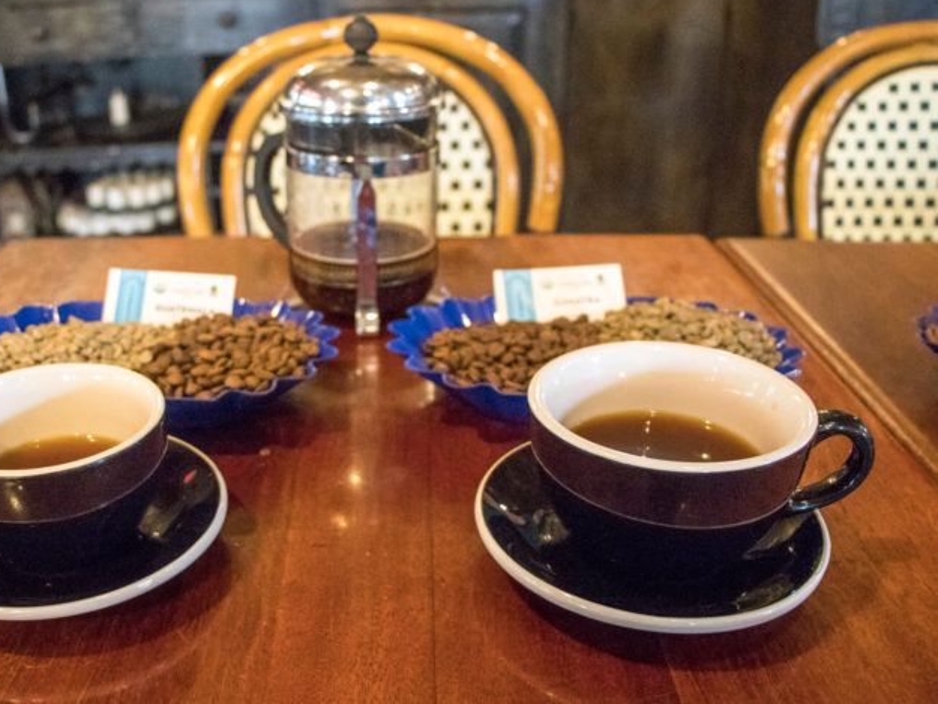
Give me the longest visible dimension of the blue scalloped dish at (485, 314).
1) 23.9 cm
2) 12.1 cm
1)
For my lab report, what is the width of the dark blue coffee cup at (685, 490)?
1) 10.0 cm
2) 20.0 cm
1)
Work out how long the dark blue coffee cup at (685, 490) is.
1) 21.8 cm
2) 32.7 cm
3) 14.6 cm
3)
Which is the more faraway one, the dark blue saucer at (634, 596) or the metal lid of french press at (360, 86)?
1) the metal lid of french press
2) the dark blue saucer
1)
Check the length of the dark blue saucer at (634, 596).
1) 29.2 cm
2) 14.6 cm
2)
